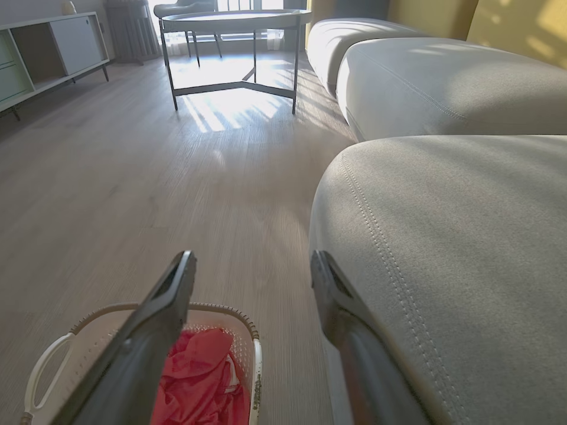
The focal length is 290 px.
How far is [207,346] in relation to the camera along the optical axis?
0.420 meters

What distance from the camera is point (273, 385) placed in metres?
0.495

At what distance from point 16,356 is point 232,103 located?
5.081 ft

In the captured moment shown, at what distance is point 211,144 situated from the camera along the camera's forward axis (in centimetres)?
126.5

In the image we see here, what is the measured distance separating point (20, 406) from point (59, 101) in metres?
2.228

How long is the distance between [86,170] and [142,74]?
177.9cm

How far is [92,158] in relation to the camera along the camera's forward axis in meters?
1.186

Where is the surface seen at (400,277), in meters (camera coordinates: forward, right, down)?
(0.266, 0.101, 0.056)

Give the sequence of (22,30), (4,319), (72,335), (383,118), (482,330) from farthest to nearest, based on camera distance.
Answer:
(22,30) → (383,118) → (4,319) → (72,335) → (482,330)

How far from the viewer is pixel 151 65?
2723 mm

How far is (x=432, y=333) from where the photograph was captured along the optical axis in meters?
0.223

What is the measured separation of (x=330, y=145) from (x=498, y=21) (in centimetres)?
84.7

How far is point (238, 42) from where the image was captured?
2.990 metres

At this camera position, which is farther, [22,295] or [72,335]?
[22,295]

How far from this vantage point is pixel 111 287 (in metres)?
0.653

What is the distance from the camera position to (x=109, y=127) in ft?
4.799

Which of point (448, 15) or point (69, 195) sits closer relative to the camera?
point (69, 195)

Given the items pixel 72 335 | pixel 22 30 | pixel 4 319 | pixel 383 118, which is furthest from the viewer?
pixel 22 30

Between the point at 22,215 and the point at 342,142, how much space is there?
4.023ft

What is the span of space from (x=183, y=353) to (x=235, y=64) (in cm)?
265.4

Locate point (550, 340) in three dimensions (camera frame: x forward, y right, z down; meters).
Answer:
(0.194, 0.166, 0.080)

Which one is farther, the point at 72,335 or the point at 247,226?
the point at 247,226

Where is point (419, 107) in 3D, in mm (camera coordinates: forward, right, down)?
(712, 315, -246)
